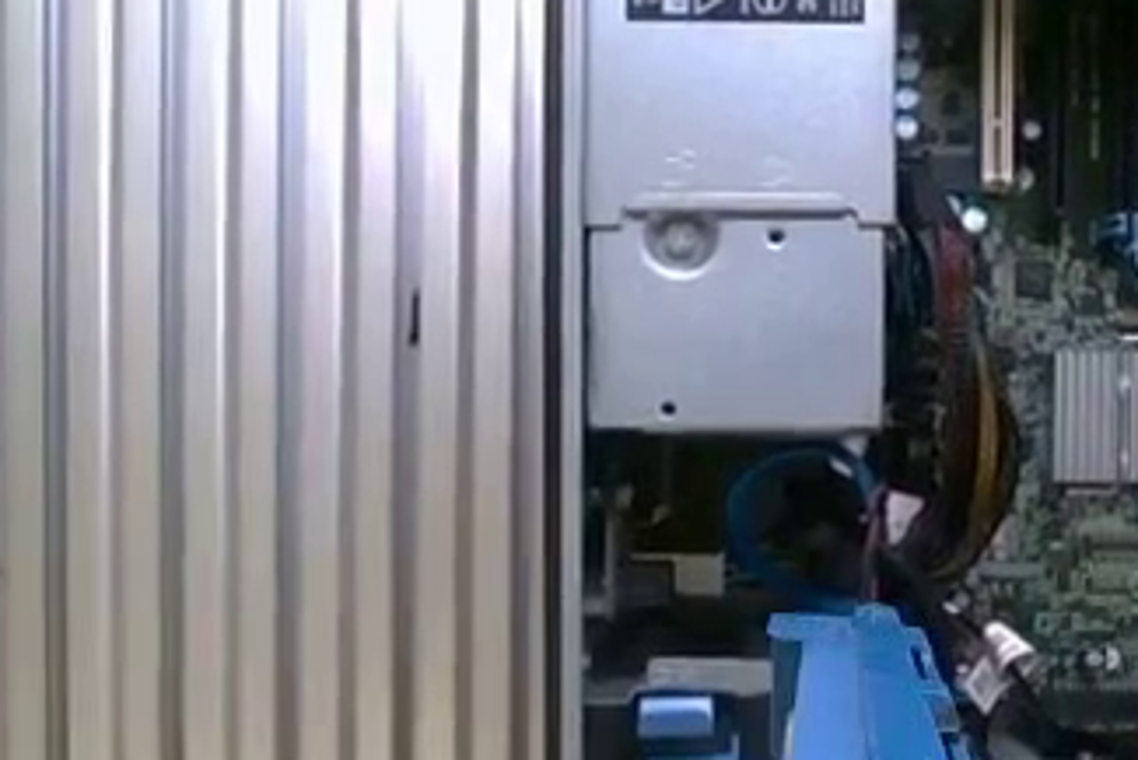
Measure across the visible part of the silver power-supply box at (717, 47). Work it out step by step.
Actual size ~ 6.4 cm
Endpoints: (586, 47), (894, 47)
Size in the image = 894 - 586 = 308 px
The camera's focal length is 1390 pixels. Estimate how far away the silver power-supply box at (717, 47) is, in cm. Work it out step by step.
Distance = focal length * actual size / size in the image = 1390 * 6.4 / 308 = 28.9 cm
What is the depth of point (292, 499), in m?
0.46
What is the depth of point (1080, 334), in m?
0.43
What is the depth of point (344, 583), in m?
0.46
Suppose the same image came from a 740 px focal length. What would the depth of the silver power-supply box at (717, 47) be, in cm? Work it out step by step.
Distance = focal length * actual size / size in the image = 740 * 6.4 / 308 = 15.4 cm
